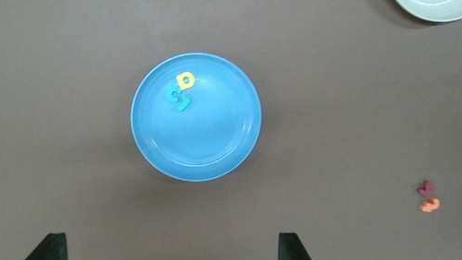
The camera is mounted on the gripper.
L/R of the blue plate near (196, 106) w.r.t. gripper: Right
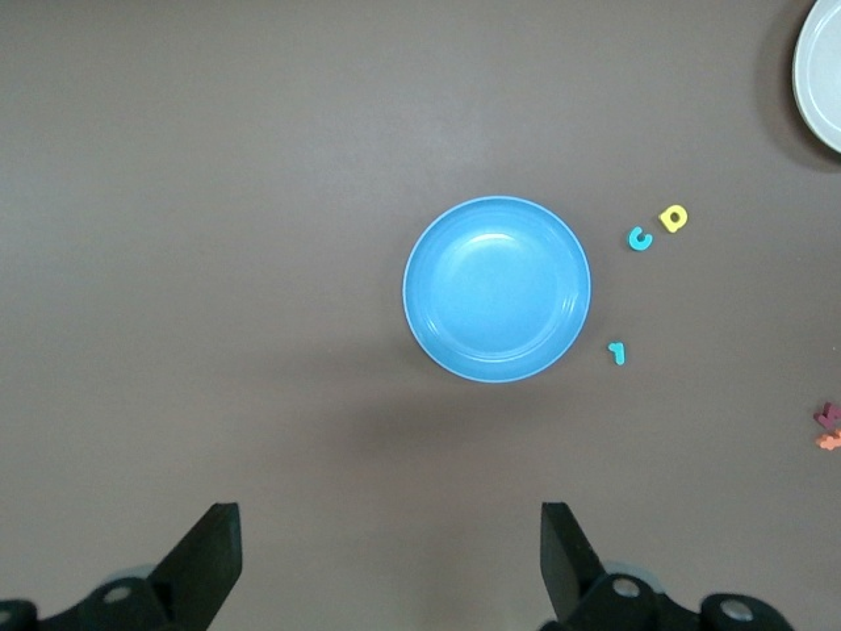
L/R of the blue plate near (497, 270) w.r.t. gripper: Right
